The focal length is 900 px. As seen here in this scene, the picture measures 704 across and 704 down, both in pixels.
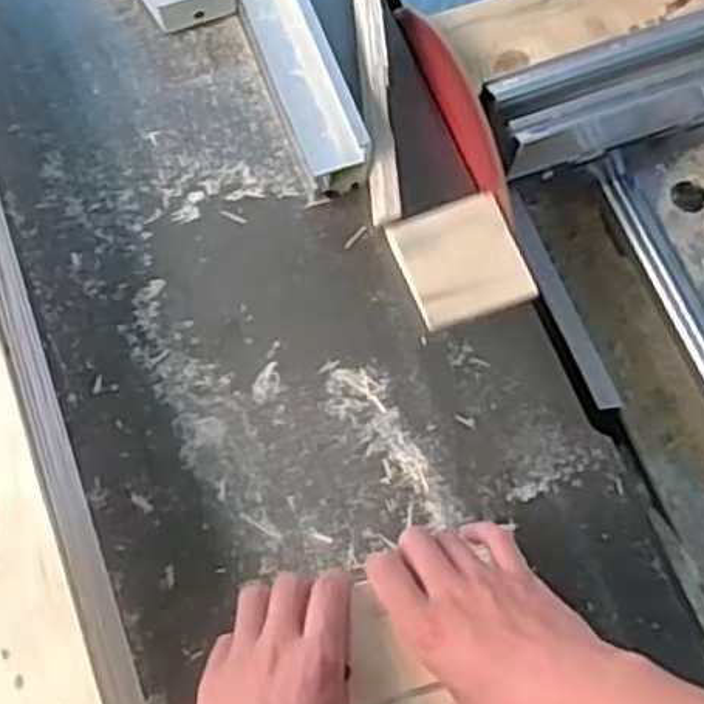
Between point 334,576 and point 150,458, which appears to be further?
point 150,458

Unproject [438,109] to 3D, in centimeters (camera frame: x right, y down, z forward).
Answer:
(7.5, -21.0, 77.0)

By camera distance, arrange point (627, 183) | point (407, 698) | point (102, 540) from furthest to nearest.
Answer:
point (627, 183) → point (102, 540) → point (407, 698)

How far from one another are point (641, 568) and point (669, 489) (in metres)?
0.196

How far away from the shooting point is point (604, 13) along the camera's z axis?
778 mm

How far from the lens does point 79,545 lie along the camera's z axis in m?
0.592

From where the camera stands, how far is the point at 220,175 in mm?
736

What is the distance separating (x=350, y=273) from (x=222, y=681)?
0.334 metres

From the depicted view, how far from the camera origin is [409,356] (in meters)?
0.708

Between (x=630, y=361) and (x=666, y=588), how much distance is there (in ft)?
0.881

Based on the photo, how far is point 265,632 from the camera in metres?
0.516

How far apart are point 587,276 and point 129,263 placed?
1.500ft

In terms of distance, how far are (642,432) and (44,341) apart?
1.784 ft

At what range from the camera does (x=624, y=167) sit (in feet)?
2.793

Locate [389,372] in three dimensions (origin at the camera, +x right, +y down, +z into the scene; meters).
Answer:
(0.028, 0.014, 0.703)

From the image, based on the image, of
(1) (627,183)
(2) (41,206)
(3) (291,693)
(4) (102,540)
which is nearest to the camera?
(3) (291,693)

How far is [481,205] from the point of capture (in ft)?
2.350

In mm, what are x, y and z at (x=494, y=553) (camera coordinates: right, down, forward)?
(84, 119, 565)

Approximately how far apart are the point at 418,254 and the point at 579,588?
0.874ft

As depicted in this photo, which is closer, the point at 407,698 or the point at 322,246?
the point at 407,698

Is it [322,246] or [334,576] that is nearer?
[334,576]

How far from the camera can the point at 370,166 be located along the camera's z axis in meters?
0.721

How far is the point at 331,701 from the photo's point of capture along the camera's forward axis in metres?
0.497
